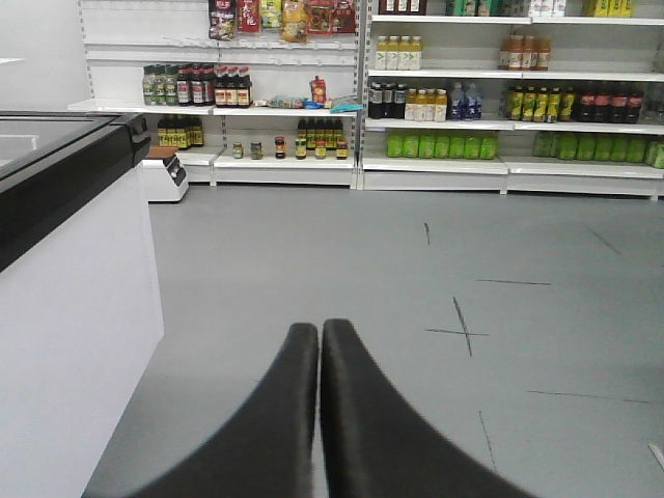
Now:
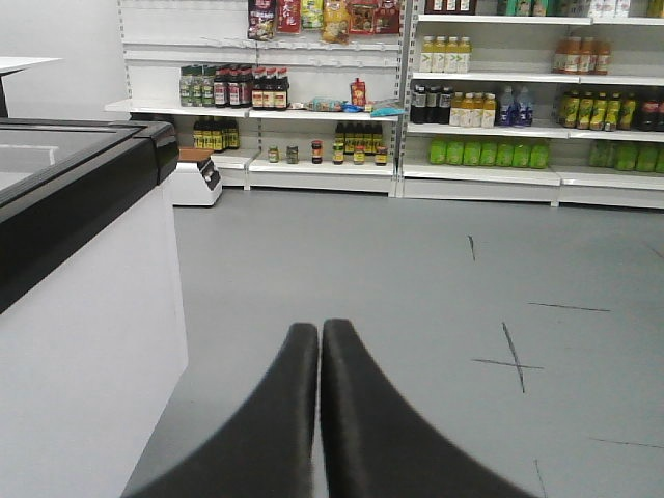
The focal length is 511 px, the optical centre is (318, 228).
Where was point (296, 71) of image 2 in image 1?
[257, 69]
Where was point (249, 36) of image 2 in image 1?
[210, 36]
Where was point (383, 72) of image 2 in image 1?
[341, 70]
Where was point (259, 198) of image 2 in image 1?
[226, 193]
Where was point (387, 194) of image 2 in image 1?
[349, 186]
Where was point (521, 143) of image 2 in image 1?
[471, 136]
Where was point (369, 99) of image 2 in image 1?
[329, 95]
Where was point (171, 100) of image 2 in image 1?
[135, 99]
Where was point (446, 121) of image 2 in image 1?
[402, 116]
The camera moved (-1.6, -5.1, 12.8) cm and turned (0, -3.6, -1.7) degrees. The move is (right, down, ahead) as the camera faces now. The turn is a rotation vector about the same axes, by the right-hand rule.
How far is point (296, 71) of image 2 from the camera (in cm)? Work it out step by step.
Match in image 1: (257, 69)
Lens distortion: small
Corrected for the turn = (257, 69) rotated by (0, 3.6, 1.7) degrees = (294, 69)
Disparity in x = 294 − 296 = -2 px, too small to triangulate
Depth by eye ≈ 334.8 cm
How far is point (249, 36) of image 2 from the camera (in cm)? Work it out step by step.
Match in image 1: (210, 36)
Lens distortion: small
Corrected for the turn = (210, 36) rotated by (0, 3.6, 1.7) degrees = (249, 35)
Disparity in y = 35 − 36 = -1 px, too small to triangulate
Depth by eye ≈ 325.8 cm
